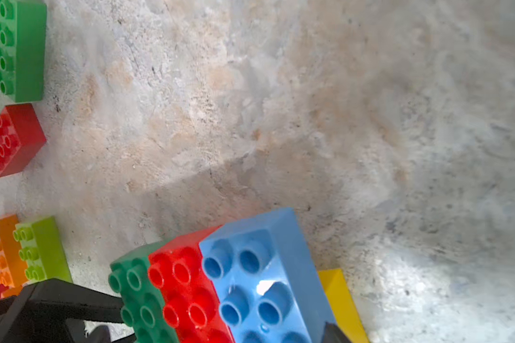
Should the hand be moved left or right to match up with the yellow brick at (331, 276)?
right
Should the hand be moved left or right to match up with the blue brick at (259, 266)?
right
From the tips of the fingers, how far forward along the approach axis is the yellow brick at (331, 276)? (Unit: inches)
approximately 1.2 in
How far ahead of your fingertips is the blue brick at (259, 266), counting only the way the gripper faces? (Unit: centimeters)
approximately 1.6 cm
